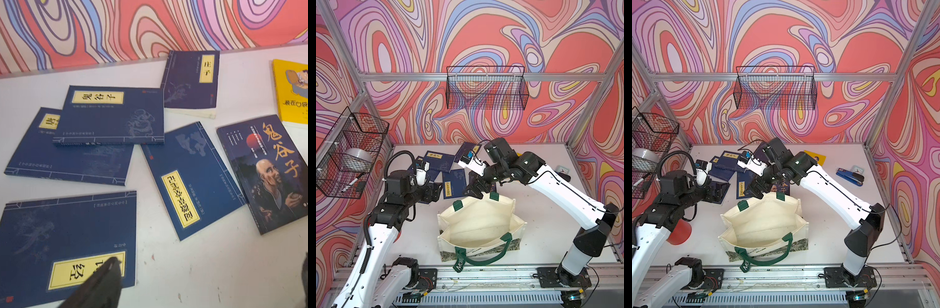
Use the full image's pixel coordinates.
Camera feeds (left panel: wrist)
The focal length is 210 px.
**Question:** distance camera the surface at (168, 275)
Give it in centimeters. Digits only.
**Answer:** 30.9

**Question:** Which object lies further away from the lens, the navy books located at (188, 176) or the surface at (57, 33)?
**Answer:** surface at (57, 33)

**Question:** Let me check the distance from the navy books located at (188, 176) to the surface at (20, 144). Give it in centimeters. Digits only.
**Answer:** 29.2

